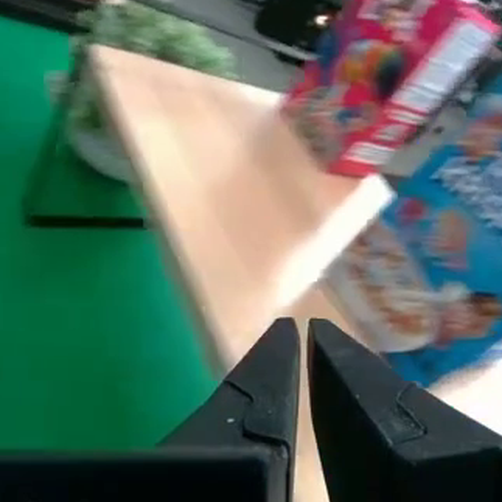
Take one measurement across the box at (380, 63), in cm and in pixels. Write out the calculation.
Actual span ≈ 8.3 cm
Endpoints: (334, 21), (432, 111)
Span in the image = √((432 - 334)² + (111 - 21)²) = 133 px
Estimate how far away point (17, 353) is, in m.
0.30
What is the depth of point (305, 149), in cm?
33.4
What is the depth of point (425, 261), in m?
0.21
